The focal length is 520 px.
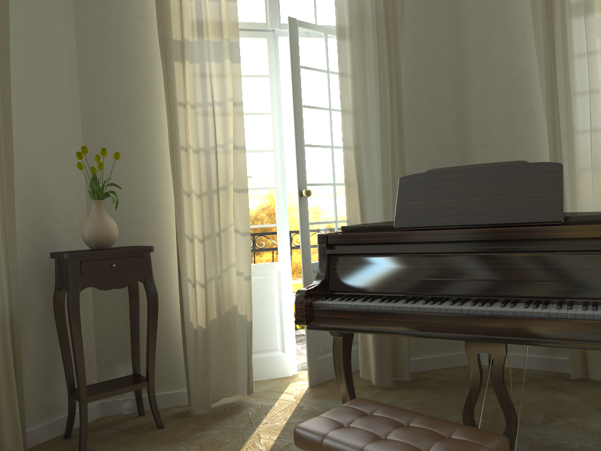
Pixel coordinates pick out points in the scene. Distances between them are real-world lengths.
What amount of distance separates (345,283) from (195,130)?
1550mm

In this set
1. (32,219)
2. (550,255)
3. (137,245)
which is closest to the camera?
(550,255)

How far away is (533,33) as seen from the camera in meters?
3.83

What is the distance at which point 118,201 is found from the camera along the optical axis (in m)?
3.48

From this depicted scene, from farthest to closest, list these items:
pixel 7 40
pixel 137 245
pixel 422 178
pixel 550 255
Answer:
pixel 137 245, pixel 7 40, pixel 422 178, pixel 550 255

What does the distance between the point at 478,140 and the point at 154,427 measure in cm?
310

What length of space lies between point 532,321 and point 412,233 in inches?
25.1

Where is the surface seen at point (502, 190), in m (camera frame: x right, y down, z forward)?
(0.88, -0.15, 2.26)

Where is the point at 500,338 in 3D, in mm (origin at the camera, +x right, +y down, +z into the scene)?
(759, 428, 1972)

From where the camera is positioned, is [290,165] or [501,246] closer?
[501,246]

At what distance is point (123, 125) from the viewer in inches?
137

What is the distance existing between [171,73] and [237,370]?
2.05 m

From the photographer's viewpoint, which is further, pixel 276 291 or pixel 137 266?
pixel 276 291

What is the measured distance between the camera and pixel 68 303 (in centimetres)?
286

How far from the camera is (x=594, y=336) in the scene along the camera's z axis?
1814 mm

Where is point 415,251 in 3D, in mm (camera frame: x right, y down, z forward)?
(515, 114, 2324)

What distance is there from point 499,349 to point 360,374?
1494 millimetres

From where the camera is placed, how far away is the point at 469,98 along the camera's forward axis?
408cm

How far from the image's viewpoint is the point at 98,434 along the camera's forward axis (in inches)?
124

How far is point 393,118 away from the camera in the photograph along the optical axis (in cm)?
378

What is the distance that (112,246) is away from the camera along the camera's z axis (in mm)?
3467

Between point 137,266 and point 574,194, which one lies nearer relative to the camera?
point 137,266

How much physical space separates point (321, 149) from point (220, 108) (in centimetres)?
88
